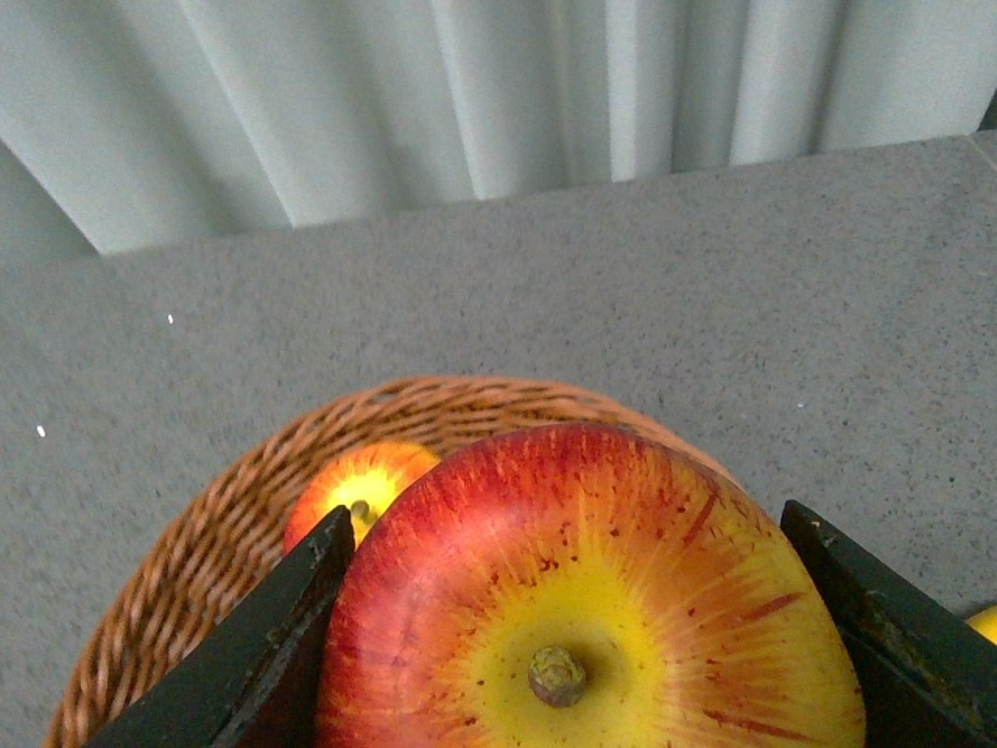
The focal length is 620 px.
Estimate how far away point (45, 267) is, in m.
0.483
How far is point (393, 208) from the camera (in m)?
0.478
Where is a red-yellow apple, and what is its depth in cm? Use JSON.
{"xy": [572, 585], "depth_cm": 7.2}
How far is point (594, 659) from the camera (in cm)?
7.1
